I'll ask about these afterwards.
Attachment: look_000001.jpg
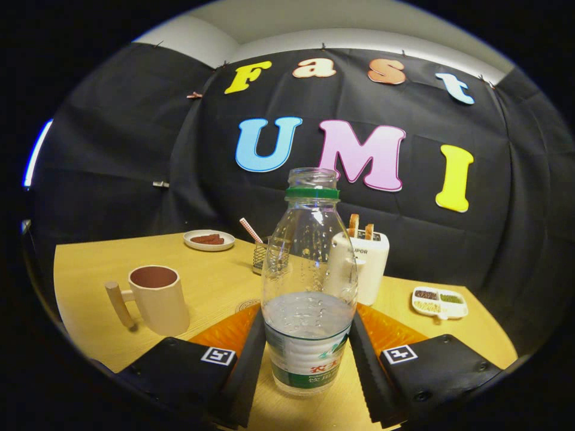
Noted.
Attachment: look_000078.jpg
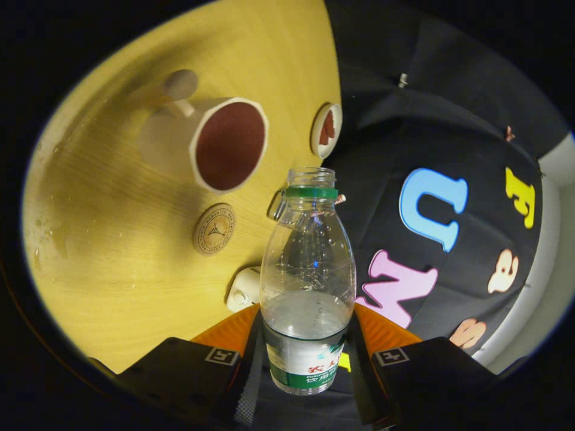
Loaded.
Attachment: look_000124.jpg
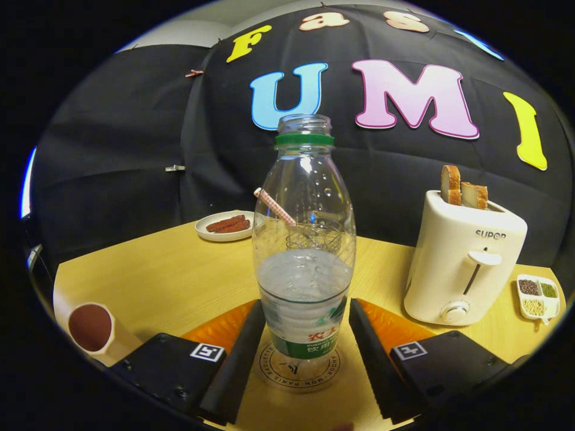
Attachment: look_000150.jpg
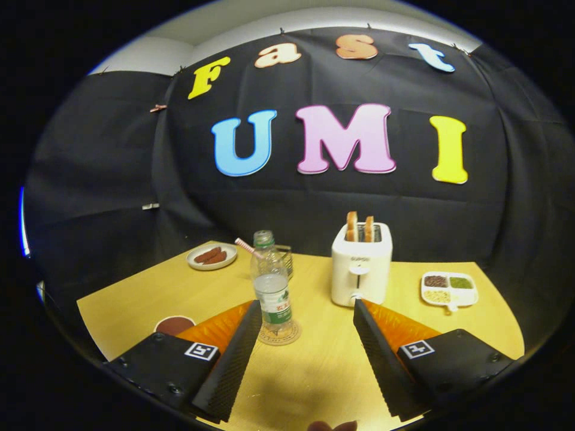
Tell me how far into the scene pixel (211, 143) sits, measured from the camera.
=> approx. 845mm
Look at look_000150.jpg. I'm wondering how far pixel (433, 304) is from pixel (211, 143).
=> approx. 1079mm
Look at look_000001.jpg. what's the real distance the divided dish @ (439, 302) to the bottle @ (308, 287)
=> approx. 462mm
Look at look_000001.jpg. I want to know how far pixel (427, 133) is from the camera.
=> approx. 557mm
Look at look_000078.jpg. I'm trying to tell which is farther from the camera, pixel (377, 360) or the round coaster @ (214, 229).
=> the round coaster @ (214, 229)
